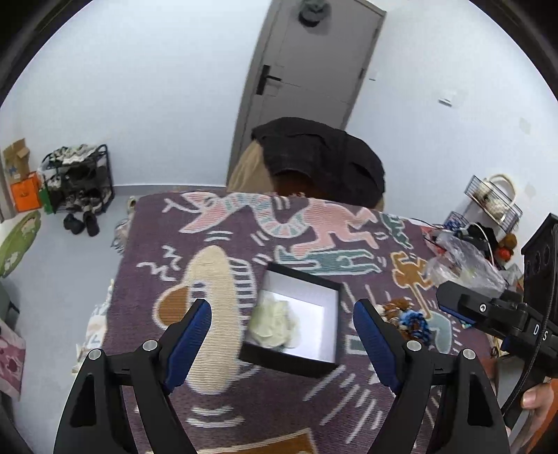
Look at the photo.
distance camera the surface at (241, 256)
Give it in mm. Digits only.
347
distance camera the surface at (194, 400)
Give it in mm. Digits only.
172
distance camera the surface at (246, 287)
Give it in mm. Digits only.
306
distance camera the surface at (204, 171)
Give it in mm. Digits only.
1604
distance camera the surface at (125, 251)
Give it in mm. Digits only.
275
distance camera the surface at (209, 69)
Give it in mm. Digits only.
1035
